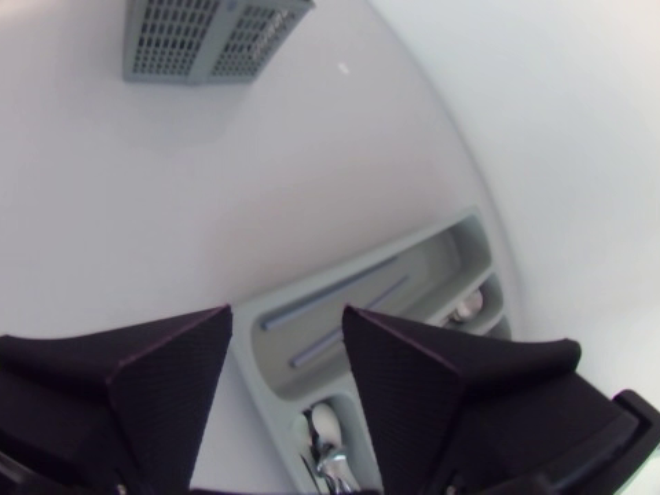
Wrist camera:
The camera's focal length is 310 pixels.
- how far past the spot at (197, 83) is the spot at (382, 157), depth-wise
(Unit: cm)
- 13.5 centimeters.
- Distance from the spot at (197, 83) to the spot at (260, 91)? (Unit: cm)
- 7.1 centimeters.
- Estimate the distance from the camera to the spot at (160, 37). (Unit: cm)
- 18.1 centimeters.
